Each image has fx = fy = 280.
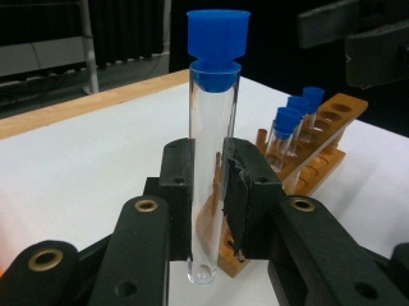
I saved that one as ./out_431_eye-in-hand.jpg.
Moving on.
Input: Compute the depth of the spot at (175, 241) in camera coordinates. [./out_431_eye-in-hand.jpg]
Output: about 8.4 centimeters
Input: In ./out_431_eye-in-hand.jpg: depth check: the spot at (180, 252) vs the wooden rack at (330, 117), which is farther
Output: the wooden rack at (330, 117)
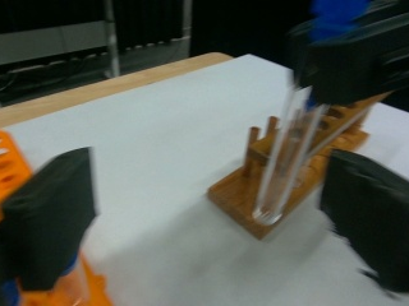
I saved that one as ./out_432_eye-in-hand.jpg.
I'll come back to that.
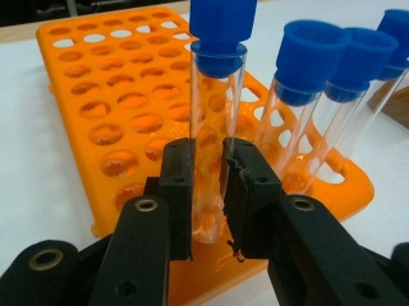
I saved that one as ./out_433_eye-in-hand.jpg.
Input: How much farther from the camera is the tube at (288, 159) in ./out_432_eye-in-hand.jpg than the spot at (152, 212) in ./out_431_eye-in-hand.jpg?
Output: 6.5 centimeters
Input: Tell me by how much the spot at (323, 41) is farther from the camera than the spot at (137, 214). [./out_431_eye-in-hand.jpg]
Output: about 15.2 centimeters
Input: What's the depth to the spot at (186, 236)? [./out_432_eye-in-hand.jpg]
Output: about 24.7 centimeters
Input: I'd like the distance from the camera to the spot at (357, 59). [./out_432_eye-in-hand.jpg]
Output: about 9.6 centimeters
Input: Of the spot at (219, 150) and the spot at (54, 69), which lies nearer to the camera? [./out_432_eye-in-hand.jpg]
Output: the spot at (219, 150)
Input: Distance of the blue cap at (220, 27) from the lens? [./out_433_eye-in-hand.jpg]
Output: about 5.7 centimeters
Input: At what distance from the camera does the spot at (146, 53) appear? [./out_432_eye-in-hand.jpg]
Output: about 233.2 centimeters
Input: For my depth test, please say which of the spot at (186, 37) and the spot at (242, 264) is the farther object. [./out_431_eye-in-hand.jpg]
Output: the spot at (186, 37)
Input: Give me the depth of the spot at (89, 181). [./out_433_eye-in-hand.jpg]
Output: about 12.2 centimeters
